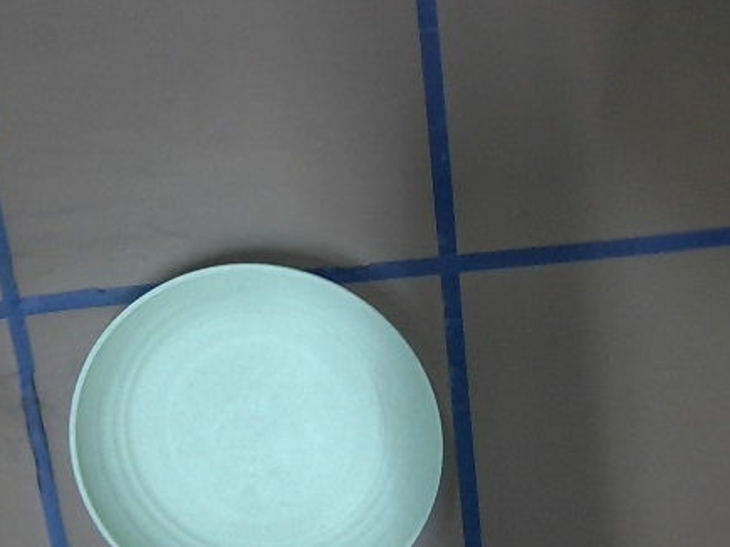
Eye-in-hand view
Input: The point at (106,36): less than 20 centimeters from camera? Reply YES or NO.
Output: NO.
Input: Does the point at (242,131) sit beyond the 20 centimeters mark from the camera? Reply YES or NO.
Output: YES.
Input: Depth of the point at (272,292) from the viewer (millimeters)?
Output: It's roughly 402 millimeters from the lens.
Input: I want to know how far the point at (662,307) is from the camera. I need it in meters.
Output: Estimated at 0.414 meters.
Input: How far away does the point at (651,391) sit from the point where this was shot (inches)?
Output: About 16.6 inches from the camera.
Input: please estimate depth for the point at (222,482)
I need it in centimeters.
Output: About 42.1 centimeters.
